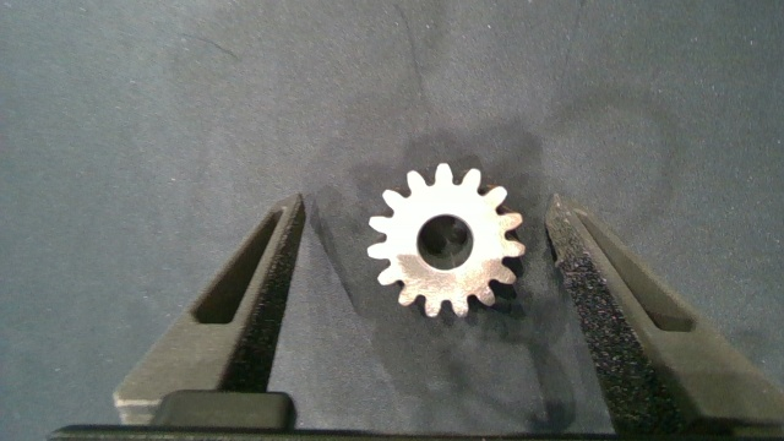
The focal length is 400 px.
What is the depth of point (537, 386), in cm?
13.7
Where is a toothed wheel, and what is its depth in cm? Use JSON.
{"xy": [445, 249], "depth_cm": 12.9}
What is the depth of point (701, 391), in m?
0.065
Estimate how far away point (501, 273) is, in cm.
11.2
